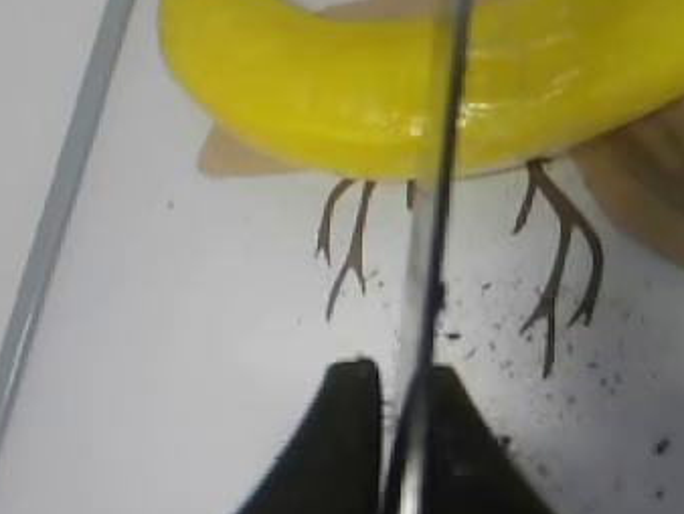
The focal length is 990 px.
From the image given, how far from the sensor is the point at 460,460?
0.093 meters

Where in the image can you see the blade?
(448, 19)

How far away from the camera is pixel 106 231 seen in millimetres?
263

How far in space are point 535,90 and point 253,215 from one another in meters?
0.083

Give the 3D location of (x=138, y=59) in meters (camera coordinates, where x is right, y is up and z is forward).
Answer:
(-0.055, 0.053, 0.267)

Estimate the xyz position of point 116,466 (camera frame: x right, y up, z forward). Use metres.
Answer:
(-0.056, -0.052, 0.255)

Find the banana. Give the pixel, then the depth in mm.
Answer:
(573,41), 203 mm

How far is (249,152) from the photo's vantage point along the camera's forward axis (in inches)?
10.06

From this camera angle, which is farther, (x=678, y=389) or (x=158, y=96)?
(x=158, y=96)

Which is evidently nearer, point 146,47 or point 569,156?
point 569,156

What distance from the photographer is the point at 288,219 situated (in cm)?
25.1

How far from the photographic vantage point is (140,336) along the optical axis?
257 mm

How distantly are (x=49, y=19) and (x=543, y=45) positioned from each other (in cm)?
14.7

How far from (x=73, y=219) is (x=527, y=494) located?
0.200 m

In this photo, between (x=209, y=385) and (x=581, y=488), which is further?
(x=209, y=385)

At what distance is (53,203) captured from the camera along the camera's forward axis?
0.268 m

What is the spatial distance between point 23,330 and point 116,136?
5.6 centimetres

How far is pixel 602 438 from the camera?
0.226 m

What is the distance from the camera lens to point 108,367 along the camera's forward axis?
25.9cm
